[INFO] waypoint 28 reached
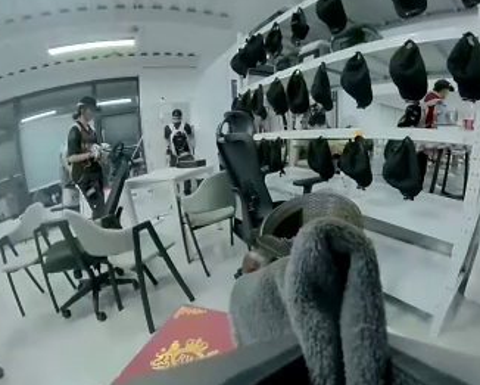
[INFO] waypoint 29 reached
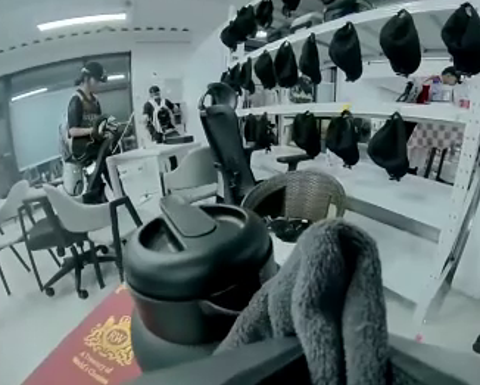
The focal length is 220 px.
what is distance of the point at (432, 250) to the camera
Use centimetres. 101
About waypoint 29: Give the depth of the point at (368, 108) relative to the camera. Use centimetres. 83
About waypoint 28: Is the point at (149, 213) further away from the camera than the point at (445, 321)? yes
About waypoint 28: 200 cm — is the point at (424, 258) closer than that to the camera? yes
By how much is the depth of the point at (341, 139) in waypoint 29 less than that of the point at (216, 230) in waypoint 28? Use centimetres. 179
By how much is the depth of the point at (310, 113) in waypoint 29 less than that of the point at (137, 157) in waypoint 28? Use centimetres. 372
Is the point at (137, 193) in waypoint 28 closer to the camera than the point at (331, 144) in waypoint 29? no
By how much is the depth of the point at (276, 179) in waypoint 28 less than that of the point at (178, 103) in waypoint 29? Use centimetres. 294
